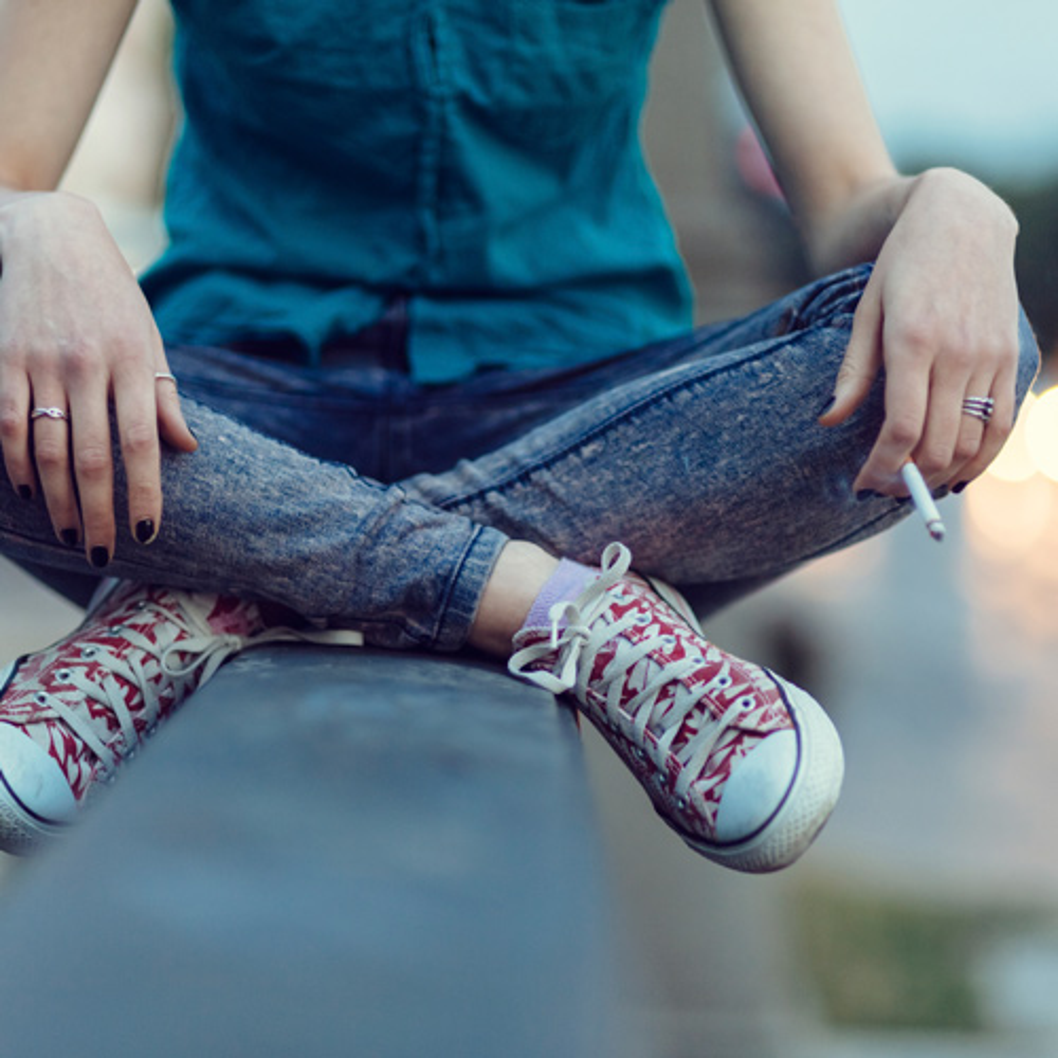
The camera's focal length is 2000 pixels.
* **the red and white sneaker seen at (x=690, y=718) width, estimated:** 9.3 cm.
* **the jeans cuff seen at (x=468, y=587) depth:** 123.3 cm.
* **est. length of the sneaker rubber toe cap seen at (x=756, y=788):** 7.3 cm.
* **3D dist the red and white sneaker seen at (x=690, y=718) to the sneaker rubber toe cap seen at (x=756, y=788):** 7.4 cm.
